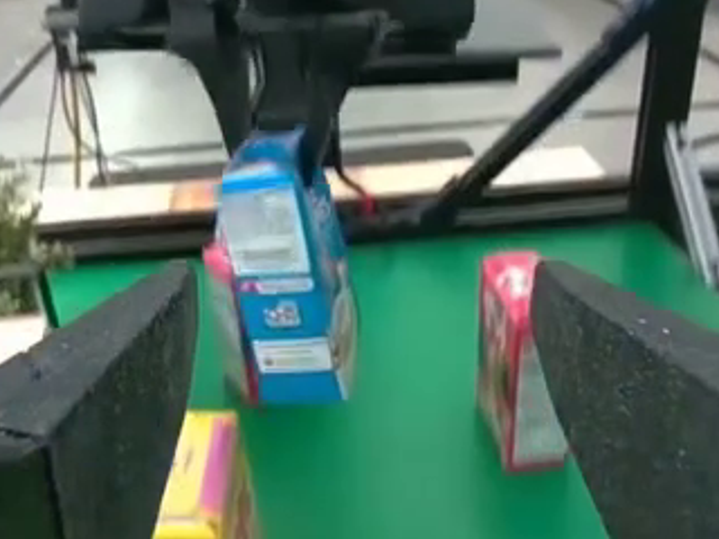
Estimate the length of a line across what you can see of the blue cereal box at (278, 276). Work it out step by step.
Physical size: about 13.6 cm
Edges: (255, 136), (300, 404)
Apparent size = sqrt((300 - 255)^2 + (404 - 136)^2) = 272 px
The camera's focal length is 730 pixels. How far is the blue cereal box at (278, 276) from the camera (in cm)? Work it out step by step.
Depth = focal length * physical size / apparent size = 730 * 13.6 / 272 = 36.5 cm
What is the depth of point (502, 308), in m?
0.449
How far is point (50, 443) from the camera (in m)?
0.058
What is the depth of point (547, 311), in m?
0.101
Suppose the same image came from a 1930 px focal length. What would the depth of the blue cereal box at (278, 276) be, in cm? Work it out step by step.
Depth = focal length * physical size / apparent size = 1930 * 13.6 / 272 = 96.5 cm
